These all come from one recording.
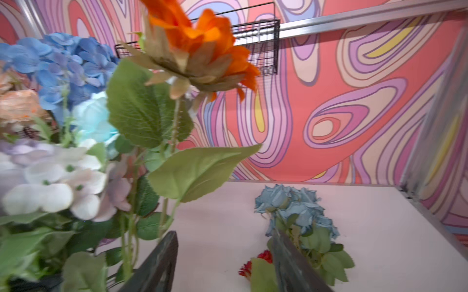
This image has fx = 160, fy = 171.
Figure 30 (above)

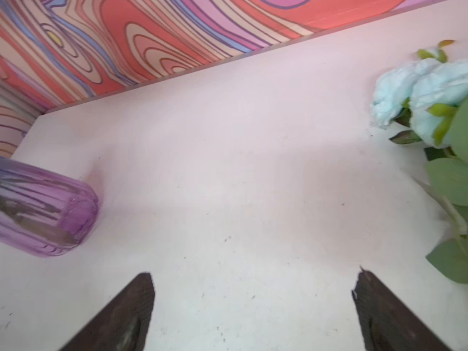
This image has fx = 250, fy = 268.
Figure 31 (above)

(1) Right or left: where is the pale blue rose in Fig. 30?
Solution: left
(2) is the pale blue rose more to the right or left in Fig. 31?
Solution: right
